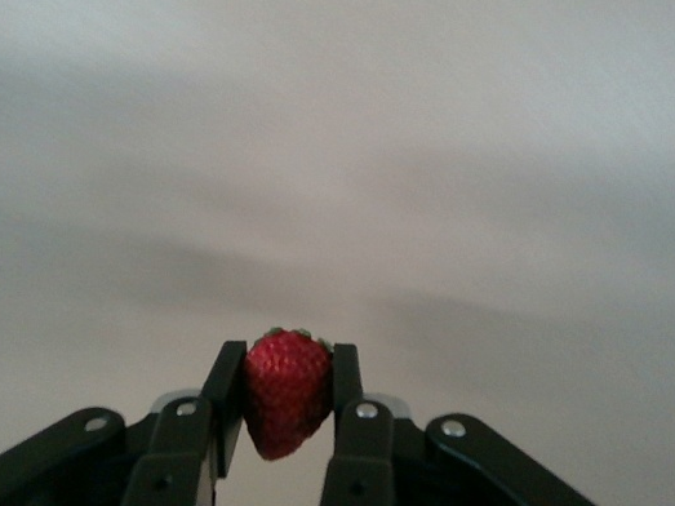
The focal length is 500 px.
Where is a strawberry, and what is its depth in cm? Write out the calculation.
Location: (288, 367)
Opposite edges: (286, 330), (290, 453)
Apparent size = √((290 − 286)² + (453 − 330)²) = 123 px
True size ≈ 3.3 cm
Distance = focal length × true size ÷ apparent size = 500 × 3.3 ÷ 123 = 13.4 cm
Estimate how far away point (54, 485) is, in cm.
9.4
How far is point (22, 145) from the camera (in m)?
0.23
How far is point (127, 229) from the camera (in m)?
0.24
